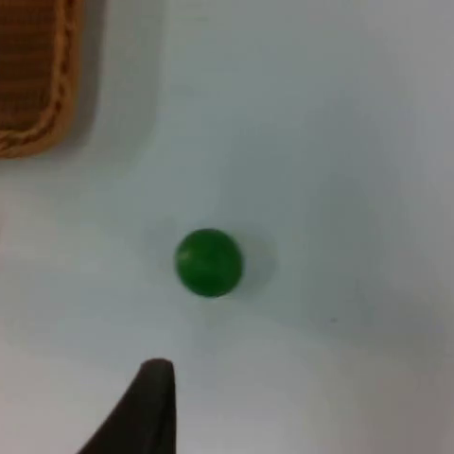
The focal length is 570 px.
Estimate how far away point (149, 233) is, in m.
0.393
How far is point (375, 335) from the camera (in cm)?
35.4
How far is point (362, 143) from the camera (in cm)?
39.2
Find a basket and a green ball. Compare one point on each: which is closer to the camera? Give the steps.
Basket: pixel (17, 113), depth ≈ 42.0 cm
Green ball: pixel (208, 259), depth ≈ 34.5 cm
Comparison: 34.5 < 42.0
Closer to the camera: green ball
